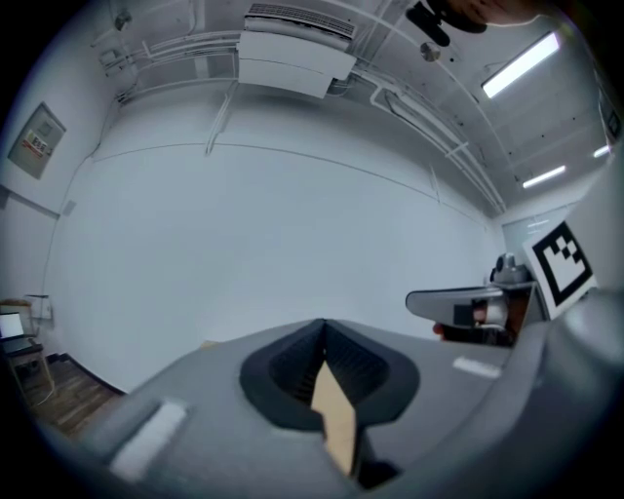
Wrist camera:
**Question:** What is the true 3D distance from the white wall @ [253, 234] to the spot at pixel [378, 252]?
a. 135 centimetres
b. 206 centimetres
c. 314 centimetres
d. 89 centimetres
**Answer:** d

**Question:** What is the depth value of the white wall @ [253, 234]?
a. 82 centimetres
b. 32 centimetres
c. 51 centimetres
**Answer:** a

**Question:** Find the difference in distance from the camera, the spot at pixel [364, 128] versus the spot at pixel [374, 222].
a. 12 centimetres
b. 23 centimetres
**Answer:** b

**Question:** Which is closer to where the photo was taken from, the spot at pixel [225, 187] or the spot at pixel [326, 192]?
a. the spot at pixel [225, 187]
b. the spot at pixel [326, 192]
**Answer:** a

